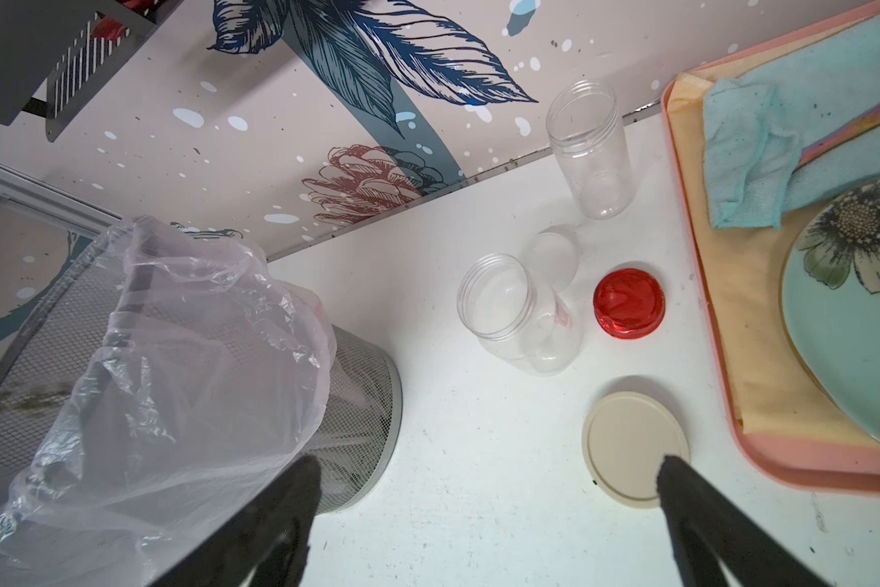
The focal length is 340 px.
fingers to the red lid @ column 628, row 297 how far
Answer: Around 26.7 centimeters, I'd say.
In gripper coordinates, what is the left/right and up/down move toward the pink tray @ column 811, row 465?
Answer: Aligning the claw with the pink tray @ column 811, row 465 in the gripper's own frame takes 21.9 centimeters right and 12.1 centimeters down.
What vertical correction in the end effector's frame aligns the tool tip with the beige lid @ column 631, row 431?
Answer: The up/down move of the end effector in its own frame that lines it up with the beige lid @ column 631, row 431 is 14.2 centimeters down.
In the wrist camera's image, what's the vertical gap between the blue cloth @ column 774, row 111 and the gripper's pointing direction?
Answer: 7.6 centimeters up relative to the gripper axis.
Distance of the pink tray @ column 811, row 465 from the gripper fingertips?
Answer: Looks like 26.7 centimeters.
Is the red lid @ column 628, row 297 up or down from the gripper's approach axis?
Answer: In the tool frame, pointing straight at the red lid @ column 628, row 297 requires the gripper to move down.
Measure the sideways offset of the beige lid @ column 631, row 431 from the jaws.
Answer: Roughly 11.8 centimeters right for the beige lid @ column 631, row 431.
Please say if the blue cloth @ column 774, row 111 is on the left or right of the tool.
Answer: Pretty sure it's right.
